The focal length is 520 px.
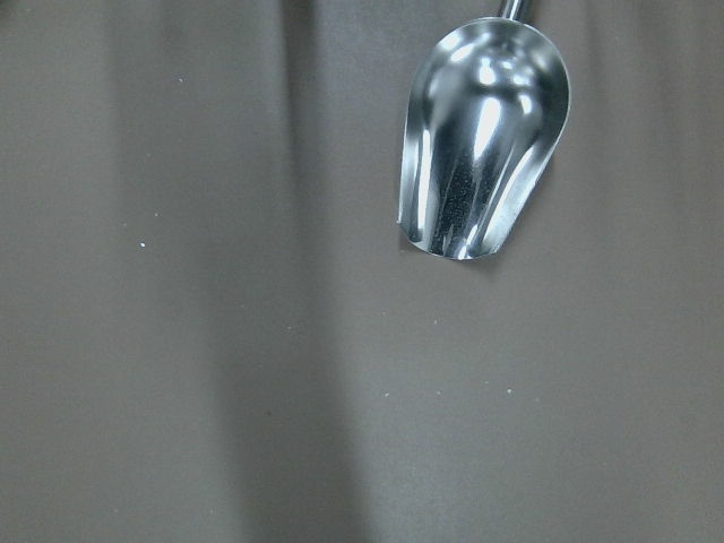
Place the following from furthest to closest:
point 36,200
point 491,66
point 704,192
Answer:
point 36,200 → point 704,192 → point 491,66

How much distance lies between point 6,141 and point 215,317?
7.70 inches

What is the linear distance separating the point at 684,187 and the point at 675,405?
0.481ft

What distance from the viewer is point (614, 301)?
35.2 cm

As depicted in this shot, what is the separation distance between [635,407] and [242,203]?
30.2 cm

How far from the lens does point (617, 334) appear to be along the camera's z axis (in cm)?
35.2

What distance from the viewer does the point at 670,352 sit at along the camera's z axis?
1.151 ft

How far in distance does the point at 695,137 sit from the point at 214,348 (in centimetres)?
35.6

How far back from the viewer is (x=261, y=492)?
0.367 metres

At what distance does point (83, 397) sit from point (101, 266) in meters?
0.095

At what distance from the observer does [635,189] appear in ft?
1.148

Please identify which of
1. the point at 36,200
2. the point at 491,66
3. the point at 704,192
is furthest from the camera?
the point at 36,200

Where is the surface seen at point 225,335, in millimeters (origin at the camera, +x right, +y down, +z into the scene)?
(-96, 46, 366)

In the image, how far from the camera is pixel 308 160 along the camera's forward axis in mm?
361

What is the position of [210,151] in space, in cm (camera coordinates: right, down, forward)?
(-10.6, -8.3, 36.4)

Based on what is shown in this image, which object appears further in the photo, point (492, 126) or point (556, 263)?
point (556, 263)

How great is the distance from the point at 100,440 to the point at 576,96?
40.7 centimetres

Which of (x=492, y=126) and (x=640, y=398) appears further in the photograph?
(x=640, y=398)

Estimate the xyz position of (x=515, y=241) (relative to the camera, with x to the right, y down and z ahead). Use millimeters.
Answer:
(103, -19, 355)

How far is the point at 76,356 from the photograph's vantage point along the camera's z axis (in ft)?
1.219

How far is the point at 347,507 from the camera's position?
364 millimetres

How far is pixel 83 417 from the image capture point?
1.221 ft
